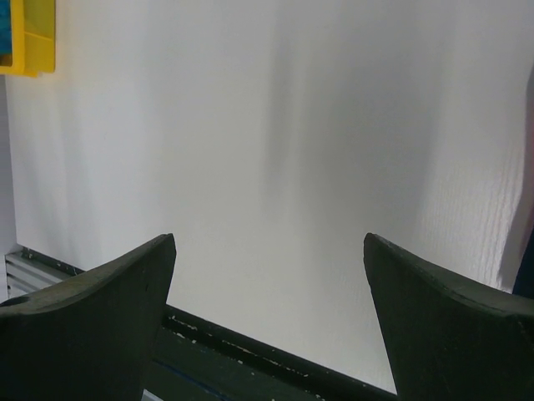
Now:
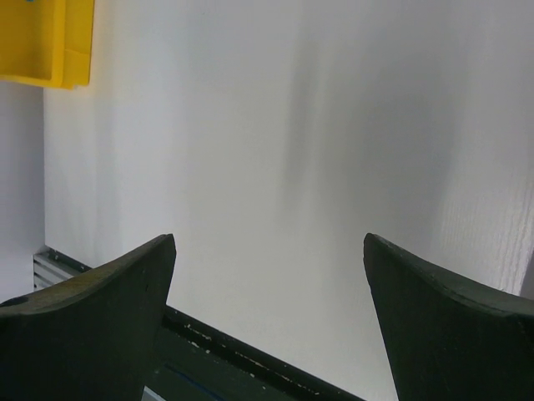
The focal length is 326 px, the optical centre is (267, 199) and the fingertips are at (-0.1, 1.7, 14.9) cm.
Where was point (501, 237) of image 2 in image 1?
[480, 228]
